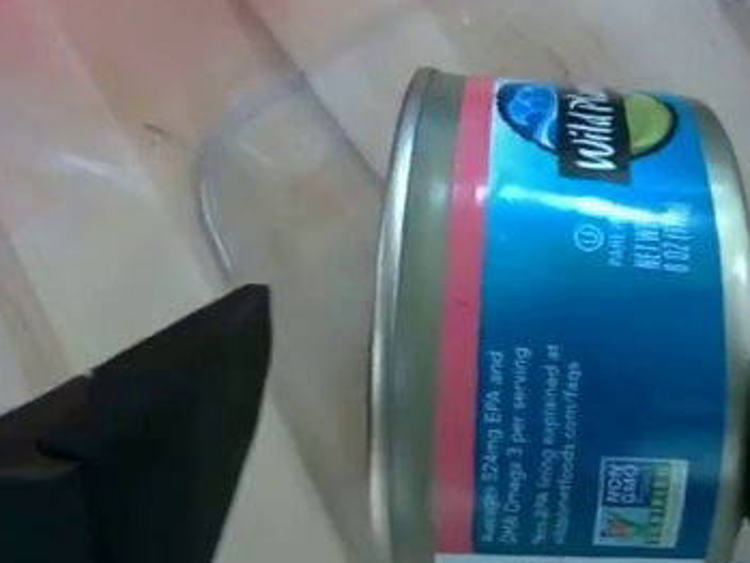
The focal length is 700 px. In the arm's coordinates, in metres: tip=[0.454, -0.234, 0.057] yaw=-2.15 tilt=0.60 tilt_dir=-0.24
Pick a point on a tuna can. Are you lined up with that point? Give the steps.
Tuna can: at (568, 325)
Going straight down, the gripper lands at: (491, 318)
Gap right in the image: about 0.012 m
Gap up in the image: about -0.003 m
Image right, in the arm's axes = (cos(yaw), sin(yaw)) = (cos(-2.15), sin(-2.15)) = (-0.547, -0.837)
Image up, in the arm's axes = (-sin(yaw), cos(yaw)) = (0.837, -0.547)
Move = gap right * image right + gap up * image up = 0.012 * (-0.547, -0.837) + (-0.003) * (0.837, -0.547) = (-0.009, -0.008) m
Target = tip + move = (0.454, -0.234) + (-0.009, -0.008) = (0.445, -0.242) m
Length of the move = sqrt((-0.009)^2 + (-0.008)^2) = 0.012 m
Lined up (within 0.02 m)? 0.012 < 0.02, so yes
